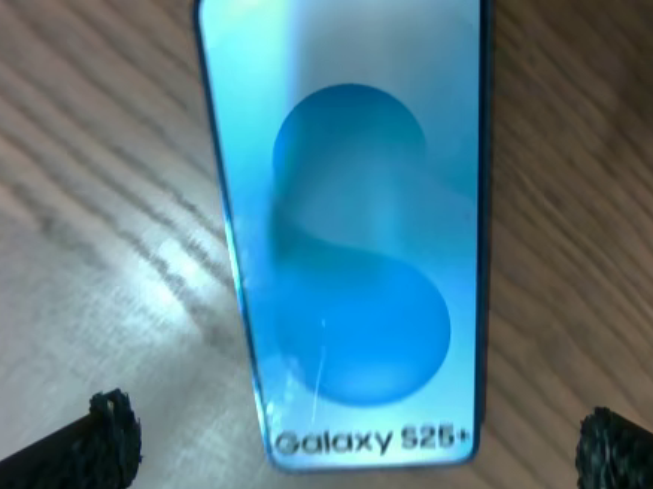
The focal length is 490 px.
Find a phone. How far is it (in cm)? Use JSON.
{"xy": [348, 81], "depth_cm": 12.8}
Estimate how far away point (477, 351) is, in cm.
15.9
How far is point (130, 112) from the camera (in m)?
0.140
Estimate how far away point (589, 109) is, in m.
0.140
